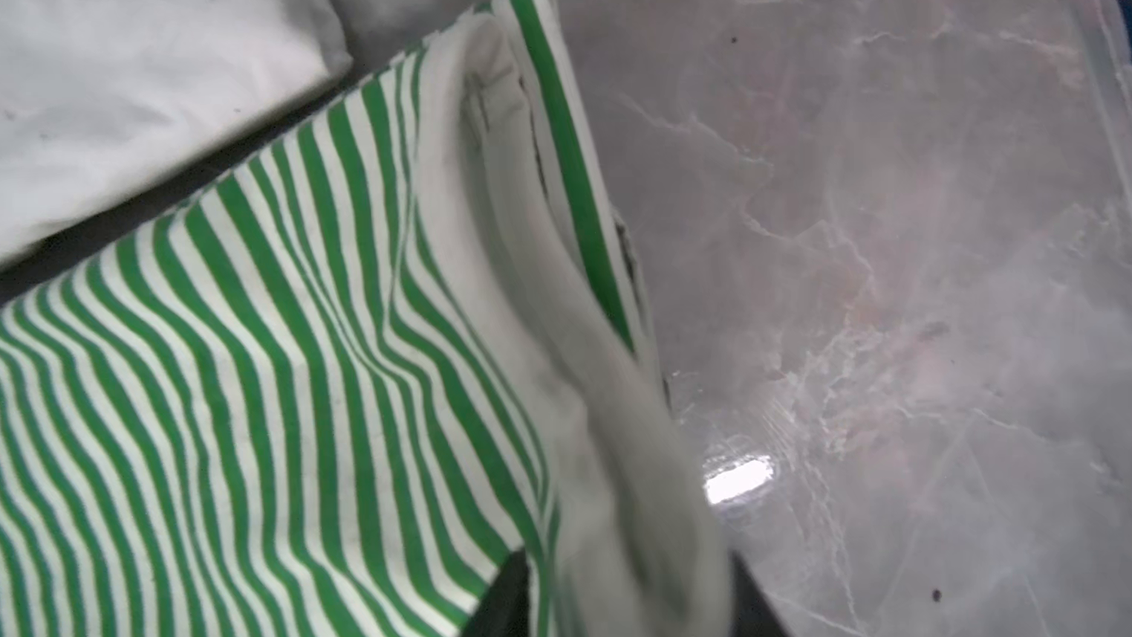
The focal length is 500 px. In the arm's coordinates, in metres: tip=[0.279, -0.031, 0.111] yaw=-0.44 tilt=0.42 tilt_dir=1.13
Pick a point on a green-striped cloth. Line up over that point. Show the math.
Green-striped cloth: pixel (215, 475)
Going straight down, the gripper lands at: (601, 424)
Offset right in the image ~ -0.120 m
Offset up in the image ~ -0.004 m
Image right, in the arm's axes = (cos(yaw), sin(yaw)) = (cos(-0.44), sin(-0.44)) = (0.905, -0.426)
Image up, in the arm's axes = (-sin(yaw), cos(yaw)) = (0.426, 0.905)
Move = offset right * image right + offset up * image up = -0.120 * (0.905, -0.426) + (-0.004) * (0.426, 0.905) = (-0.110, 0.048) m
Goal = tip + move = (0.279, -0.031) + (-0.110, 0.048) = (0.169, 0.017) m
Length of the move = sqrt((-0.110)**2 + 0.048**2) = 0.120 m
Already lined up (within 0.02 m)? 0.120 >= 0.02, so no
